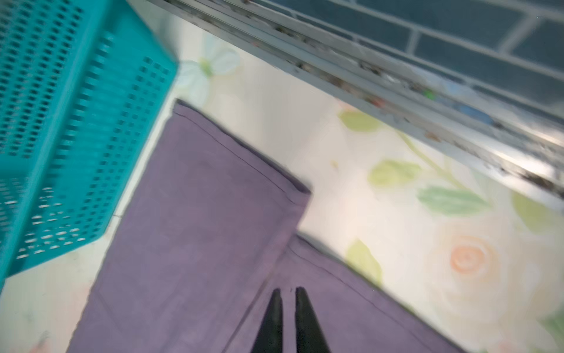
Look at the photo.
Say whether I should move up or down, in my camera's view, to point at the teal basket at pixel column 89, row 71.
Go up to aim at the teal basket.
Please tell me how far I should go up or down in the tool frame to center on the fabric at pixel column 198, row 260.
Move the gripper 107 millimetres down.
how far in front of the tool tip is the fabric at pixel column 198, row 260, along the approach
120 millimetres in the pointing direction.
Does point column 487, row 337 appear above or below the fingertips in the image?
In the image, point column 487, row 337 is below the fingertips.
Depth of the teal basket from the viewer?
197 millimetres or so.
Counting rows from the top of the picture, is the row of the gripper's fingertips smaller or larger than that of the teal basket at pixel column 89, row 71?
The row number is larger for the gripper's fingertips.
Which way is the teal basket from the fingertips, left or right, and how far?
Estimate: 192 millimetres left.
